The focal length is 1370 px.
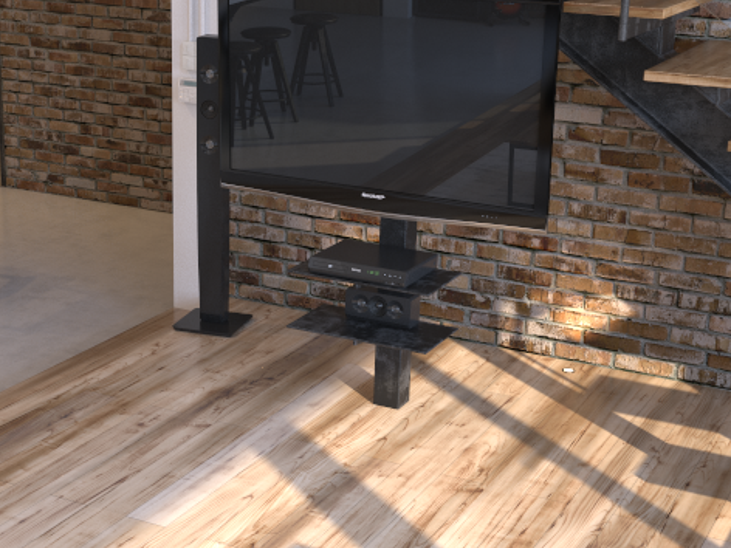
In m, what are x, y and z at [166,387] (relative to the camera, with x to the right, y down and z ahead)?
(-0.74, 0.42, 5.04)

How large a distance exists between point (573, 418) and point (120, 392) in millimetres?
1637

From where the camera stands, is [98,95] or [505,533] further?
[98,95]

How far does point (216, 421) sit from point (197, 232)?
1.10 meters

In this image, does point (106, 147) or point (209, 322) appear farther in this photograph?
point (106, 147)

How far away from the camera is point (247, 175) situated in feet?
15.7

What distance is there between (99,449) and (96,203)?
13.7 feet

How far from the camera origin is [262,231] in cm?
594

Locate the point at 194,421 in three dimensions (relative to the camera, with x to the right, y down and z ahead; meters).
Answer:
(-0.60, 0.51, 4.75)

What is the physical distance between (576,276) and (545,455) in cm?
100

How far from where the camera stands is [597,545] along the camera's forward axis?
4.00 meters

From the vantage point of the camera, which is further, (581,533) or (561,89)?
(561,89)

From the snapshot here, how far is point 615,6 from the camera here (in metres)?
4.14

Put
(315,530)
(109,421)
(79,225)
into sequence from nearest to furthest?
(315,530), (109,421), (79,225)

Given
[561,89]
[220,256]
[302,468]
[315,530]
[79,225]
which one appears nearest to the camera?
[315,530]

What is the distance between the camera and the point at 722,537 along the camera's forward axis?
4084 millimetres

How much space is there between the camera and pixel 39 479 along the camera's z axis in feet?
14.0

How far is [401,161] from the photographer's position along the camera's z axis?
452 centimetres

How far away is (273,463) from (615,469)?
1111 mm

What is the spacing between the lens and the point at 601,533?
4.08m

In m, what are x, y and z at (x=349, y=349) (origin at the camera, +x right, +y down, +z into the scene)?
(-0.07, 0.30, 5.51)

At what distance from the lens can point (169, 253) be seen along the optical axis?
24.5ft

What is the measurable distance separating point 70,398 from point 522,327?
1813 millimetres
